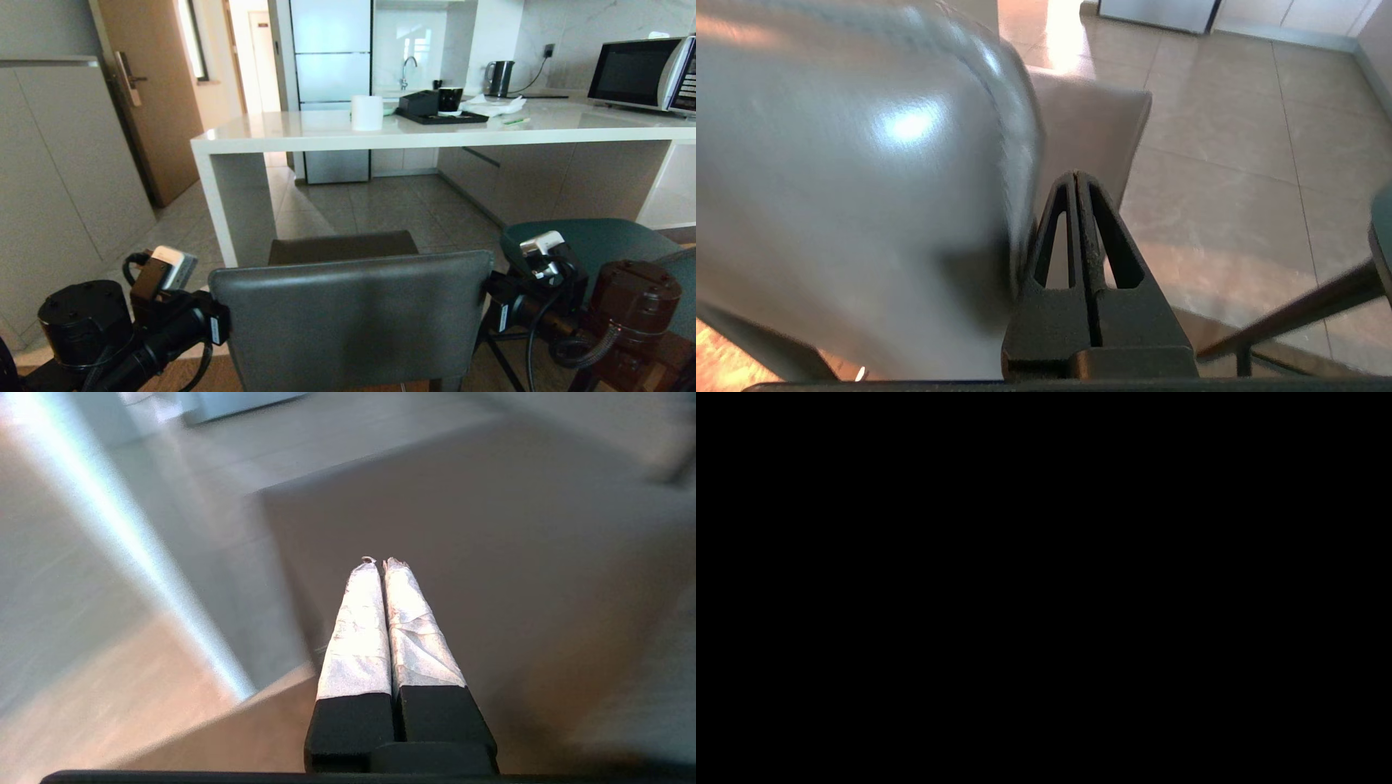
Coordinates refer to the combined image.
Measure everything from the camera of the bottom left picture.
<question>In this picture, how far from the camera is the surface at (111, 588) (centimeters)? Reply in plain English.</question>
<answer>From where the picture was taken, the surface at (111, 588) is about 115.6 centimeters away.</answer>
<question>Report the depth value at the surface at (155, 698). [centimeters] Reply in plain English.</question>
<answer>The surface at (155, 698) is at a depth of 88.5 centimeters.</answer>
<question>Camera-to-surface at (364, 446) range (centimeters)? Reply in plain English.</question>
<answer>The surface at (364, 446) lies at roughly 173.7 centimeters from the camera.</answer>
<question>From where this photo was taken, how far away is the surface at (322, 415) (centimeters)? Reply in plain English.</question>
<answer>The camera is separated from the surface at (322, 415) by 201.8 centimeters.</answer>
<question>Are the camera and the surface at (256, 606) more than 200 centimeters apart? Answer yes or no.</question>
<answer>No</answer>
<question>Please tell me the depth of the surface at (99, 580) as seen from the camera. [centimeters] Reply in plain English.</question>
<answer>The camera is separated from the surface at (99, 580) by 118.3 centimeters.</answer>
